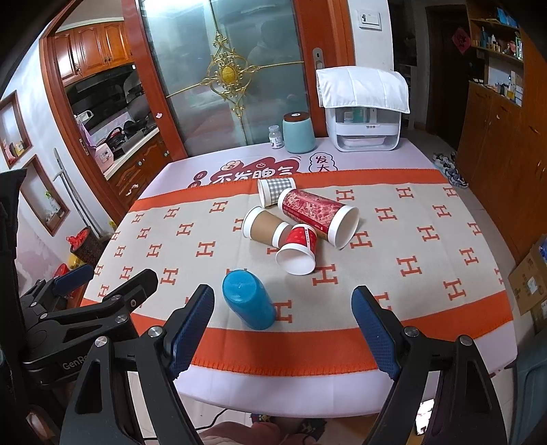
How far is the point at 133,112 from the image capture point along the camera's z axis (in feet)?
5.743

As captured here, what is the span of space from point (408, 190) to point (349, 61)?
542mm

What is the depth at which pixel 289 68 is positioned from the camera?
0.641 metres

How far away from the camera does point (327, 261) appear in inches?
16.30

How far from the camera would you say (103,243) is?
1.299m

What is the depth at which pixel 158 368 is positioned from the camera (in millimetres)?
57

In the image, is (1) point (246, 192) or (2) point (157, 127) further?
(2) point (157, 127)

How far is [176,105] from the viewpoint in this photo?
742mm

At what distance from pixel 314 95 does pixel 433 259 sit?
0.721m

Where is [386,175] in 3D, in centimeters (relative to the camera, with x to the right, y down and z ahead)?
(32.3, -18.7, 57.6)

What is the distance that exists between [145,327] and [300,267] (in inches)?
14.54

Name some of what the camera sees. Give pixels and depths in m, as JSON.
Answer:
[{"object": "blue cup", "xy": [248, 299], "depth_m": 0.274}]

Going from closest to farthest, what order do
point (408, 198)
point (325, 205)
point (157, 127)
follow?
point (325, 205) < point (408, 198) < point (157, 127)

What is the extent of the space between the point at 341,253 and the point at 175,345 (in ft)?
1.271

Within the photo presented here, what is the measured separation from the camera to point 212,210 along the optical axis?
23.04 inches

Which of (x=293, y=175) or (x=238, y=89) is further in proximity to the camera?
(x=238, y=89)

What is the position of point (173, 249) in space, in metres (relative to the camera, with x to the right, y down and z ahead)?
(-0.290, 0.038, 0.504)

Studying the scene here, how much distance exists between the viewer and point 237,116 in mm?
809
